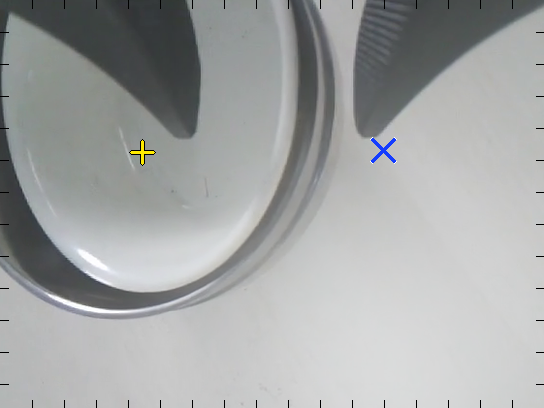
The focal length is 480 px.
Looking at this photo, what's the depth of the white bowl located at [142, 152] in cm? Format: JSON {"estimate_cm": 21.1}
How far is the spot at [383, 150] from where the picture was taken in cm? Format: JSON {"estimate_cm": 20.5}
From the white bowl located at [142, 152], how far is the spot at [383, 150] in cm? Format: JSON {"estimate_cm": 10.5}
